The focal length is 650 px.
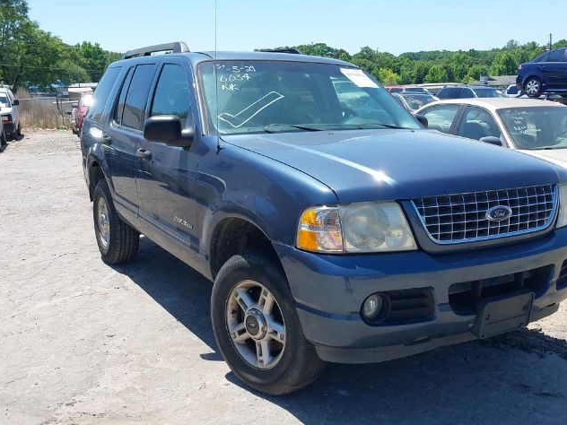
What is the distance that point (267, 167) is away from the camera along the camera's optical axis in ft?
11.5

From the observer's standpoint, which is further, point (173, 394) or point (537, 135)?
point (537, 135)

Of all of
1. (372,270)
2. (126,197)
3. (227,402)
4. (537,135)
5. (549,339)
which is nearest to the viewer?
(372,270)

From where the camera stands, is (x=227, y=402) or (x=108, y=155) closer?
(x=227, y=402)

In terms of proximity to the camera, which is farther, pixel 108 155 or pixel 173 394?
pixel 108 155

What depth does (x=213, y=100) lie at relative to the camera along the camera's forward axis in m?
4.38

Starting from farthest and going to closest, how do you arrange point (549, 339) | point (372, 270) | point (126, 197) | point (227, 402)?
point (126, 197) > point (549, 339) > point (227, 402) > point (372, 270)

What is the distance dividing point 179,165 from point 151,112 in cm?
97

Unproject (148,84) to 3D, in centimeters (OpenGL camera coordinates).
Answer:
(-110, 104, -535)

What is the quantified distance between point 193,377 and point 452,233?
1815mm

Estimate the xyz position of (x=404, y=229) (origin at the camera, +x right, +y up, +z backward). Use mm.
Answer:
(588, -81, -3142)

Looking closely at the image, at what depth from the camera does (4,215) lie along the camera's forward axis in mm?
9211

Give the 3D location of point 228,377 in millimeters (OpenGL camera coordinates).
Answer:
(-334, -1005, -3940)

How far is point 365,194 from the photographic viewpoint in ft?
10.3

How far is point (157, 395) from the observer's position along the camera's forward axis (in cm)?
374

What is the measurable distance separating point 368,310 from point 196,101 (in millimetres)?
2025

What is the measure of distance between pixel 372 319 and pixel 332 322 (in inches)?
8.1

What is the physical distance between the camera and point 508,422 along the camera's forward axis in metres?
3.32

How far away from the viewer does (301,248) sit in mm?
3178

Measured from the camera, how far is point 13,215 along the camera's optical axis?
9190 mm

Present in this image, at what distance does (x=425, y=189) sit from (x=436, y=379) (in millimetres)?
1314

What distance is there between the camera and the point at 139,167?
5.18 meters

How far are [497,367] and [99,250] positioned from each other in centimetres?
450
